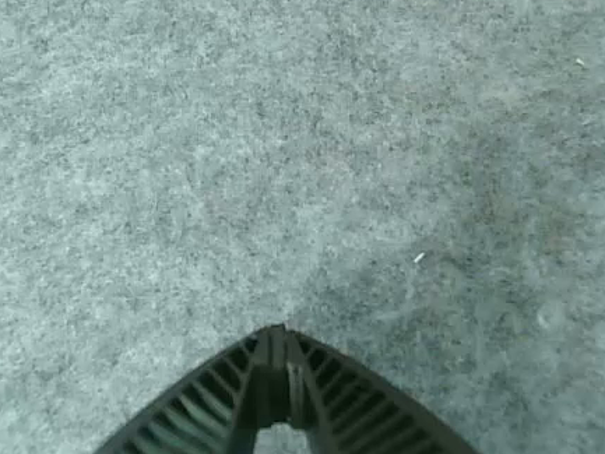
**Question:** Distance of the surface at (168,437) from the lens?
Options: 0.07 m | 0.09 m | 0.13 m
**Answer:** 0.09 m

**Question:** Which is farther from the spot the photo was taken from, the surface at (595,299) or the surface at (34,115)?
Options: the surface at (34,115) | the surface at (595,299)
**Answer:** the surface at (34,115)

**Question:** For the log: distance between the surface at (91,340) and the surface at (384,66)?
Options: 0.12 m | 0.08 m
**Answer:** 0.12 m

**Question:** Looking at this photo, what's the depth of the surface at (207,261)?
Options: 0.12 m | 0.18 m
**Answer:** 0.18 m

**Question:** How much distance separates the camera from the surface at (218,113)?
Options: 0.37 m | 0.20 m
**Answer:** 0.20 m

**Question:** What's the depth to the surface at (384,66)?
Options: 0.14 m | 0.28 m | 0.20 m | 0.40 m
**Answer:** 0.20 m

